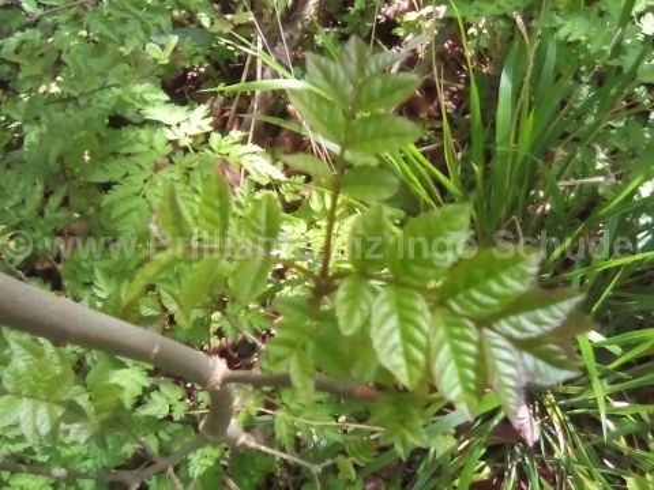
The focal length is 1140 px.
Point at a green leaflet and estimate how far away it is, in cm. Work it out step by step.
Location: (457, 361)
Opposite edges: (446, 311), (469, 417)
Size in pixels = √((469 − 446)² + (417 − 311)²) = 108 px
Actual size ≈ 4.6 cm
Depth = focal length × actual size ÷ size in pixels = 1140 × 4.6 ÷ 108 = 48.6 cm
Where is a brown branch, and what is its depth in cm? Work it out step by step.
Location: (319, 384)
Opposite edges: (225, 374), (380, 392)
Size in pixels = √((380 − 225)² + (392 − 374)²) = 156 px
Actual size ≈ 8.6 cm
Depth = focal length × actual size ÷ size in pixels = 1140 × 8.6 ÷ 156 = 62.8 cm
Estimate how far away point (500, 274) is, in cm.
48.8
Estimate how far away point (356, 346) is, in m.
0.54
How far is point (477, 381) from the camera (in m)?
0.48
